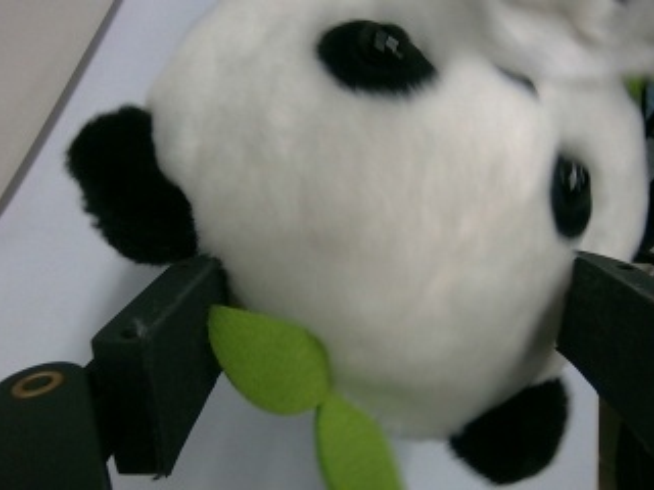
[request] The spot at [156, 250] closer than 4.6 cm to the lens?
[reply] no
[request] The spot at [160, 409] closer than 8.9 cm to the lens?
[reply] yes
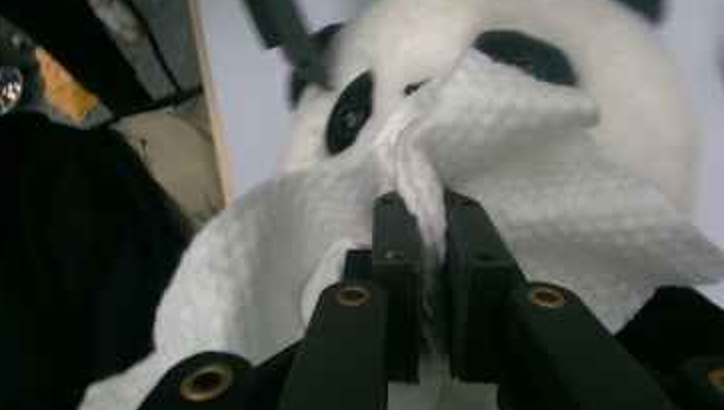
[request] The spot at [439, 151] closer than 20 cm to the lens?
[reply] yes
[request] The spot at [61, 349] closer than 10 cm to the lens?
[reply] no
